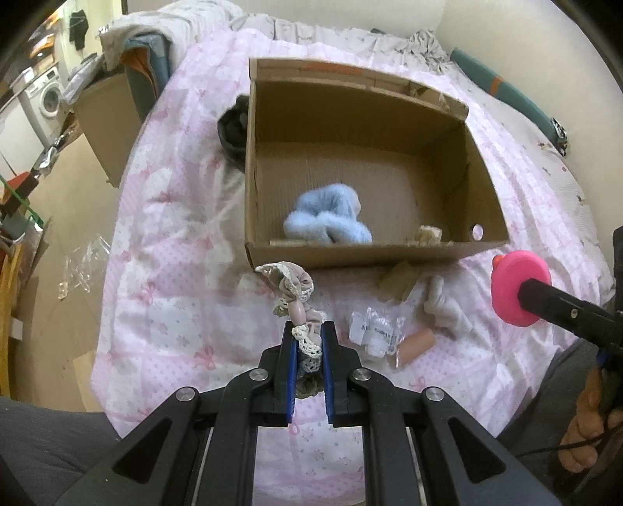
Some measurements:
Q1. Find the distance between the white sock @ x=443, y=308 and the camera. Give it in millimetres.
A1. 215 millimetres

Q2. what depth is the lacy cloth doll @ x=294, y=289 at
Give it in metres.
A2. 0.119 metres

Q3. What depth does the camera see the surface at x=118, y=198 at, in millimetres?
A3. 275 millimetres

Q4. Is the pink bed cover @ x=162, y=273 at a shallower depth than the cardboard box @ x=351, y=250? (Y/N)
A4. N

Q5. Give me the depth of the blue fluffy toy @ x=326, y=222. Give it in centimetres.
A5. 18.5 centimetres

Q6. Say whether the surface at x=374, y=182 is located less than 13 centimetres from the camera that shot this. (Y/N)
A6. N

